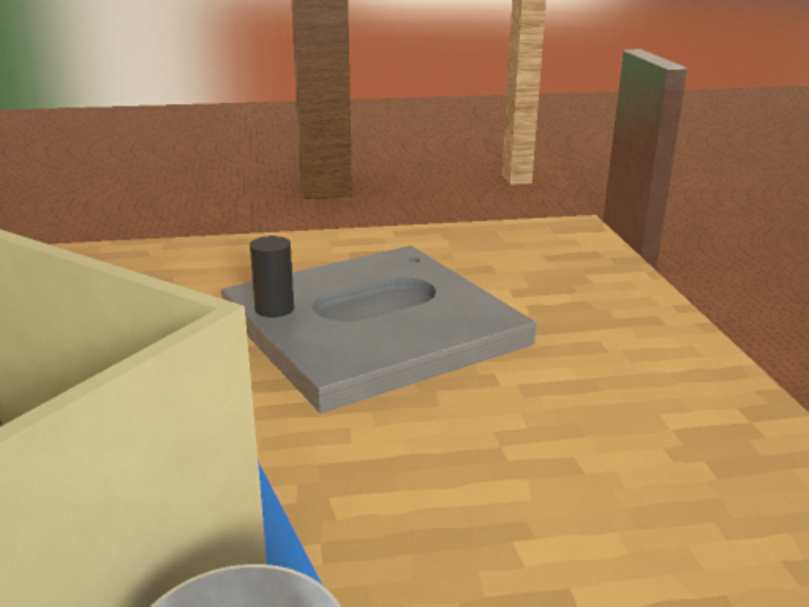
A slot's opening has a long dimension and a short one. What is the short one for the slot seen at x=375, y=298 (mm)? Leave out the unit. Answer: 52
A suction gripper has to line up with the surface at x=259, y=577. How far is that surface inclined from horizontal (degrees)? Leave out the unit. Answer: 90
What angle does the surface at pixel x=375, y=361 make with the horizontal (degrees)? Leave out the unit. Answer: 1
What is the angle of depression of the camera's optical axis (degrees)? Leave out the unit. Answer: 26
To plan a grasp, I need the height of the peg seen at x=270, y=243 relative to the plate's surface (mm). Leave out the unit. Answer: 51
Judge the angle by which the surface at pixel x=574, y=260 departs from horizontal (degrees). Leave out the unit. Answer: 0
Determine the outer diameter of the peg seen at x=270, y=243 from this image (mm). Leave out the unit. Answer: 29
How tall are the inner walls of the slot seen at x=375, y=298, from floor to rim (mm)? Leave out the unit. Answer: 11
